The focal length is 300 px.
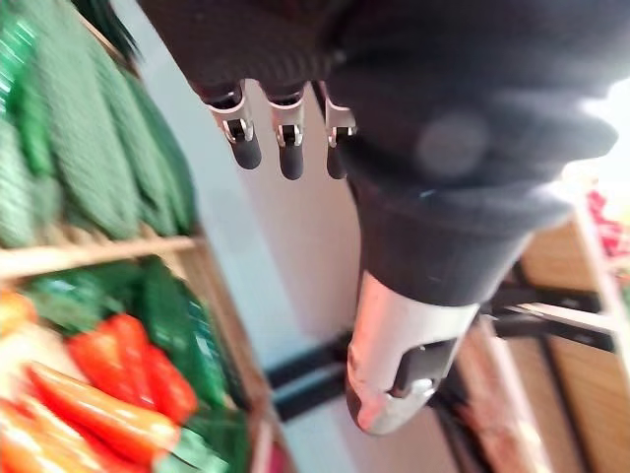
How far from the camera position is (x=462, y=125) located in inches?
1.90

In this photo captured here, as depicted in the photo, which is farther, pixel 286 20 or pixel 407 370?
pixel 407 370

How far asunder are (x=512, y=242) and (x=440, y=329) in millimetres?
29

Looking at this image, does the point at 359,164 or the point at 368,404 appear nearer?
the point at 359,164

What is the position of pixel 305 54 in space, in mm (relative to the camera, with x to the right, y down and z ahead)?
(-4, -39, 61)

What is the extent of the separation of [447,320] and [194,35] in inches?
3.58

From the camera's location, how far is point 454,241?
61mm

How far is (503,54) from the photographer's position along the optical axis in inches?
1.60

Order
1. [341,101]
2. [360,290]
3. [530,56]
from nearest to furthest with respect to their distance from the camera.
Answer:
[530,56] < [341,101] < [360,290]

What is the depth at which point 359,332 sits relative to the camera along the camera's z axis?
0.092m

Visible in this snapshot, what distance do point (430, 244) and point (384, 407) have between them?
66mm

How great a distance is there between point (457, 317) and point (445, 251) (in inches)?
0.91

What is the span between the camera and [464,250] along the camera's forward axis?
0.062 meters

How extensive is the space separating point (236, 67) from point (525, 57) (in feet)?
0.202

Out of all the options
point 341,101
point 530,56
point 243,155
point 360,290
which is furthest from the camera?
point 243,155

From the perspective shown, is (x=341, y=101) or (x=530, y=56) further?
(x=341, y=101)

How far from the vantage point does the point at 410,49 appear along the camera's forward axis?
46mm

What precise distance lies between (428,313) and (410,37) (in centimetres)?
5.9

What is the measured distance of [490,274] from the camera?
0.225ft

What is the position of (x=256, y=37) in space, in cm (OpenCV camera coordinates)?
(-1.4, -4.3, 6.2)

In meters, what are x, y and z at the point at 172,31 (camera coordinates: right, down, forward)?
(-0.035, -0.049, 0.068)

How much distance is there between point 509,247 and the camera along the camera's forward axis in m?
0.063

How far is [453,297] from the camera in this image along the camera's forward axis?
2.83 inches
